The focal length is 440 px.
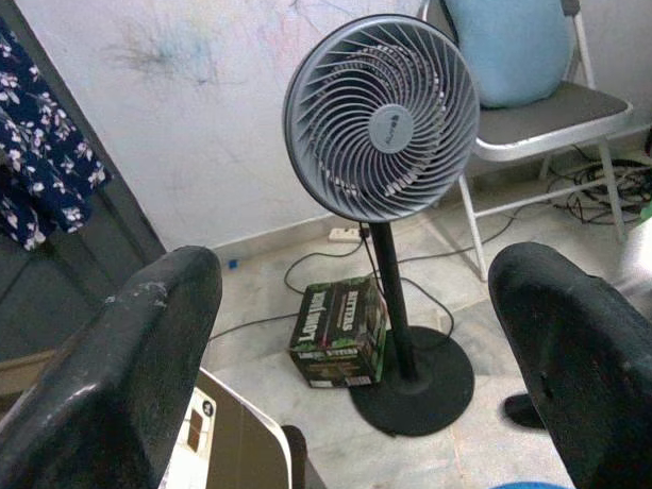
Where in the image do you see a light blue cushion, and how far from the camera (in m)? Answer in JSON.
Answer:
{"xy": [506, 40], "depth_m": 1.058}

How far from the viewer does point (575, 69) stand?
1.189 meters

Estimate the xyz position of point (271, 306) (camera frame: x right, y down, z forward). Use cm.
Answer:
(-16.5, 18.9, 131.0)

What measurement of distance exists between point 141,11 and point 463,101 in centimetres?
90.9

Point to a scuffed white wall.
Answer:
[200,117]

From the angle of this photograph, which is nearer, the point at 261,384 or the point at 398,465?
the point at 398,465

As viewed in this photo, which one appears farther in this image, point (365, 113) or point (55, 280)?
point (55, 280)

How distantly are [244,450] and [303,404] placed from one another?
0.714 meters

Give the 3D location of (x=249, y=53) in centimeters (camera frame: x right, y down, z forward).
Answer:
(-20.8, -51.8, 117.1)

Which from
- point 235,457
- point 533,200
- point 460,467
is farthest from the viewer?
point 533,200

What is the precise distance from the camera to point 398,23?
51.9 cm

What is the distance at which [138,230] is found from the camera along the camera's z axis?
1.325 metres

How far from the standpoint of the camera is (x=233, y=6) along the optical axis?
1.103 metres

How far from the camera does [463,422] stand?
915mm

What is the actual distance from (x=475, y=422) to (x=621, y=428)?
0.958 m

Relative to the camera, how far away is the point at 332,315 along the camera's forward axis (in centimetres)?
103.6

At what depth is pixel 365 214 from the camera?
598mm

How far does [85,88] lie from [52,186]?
49.0 centimetres

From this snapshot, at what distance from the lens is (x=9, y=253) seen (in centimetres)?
82.4
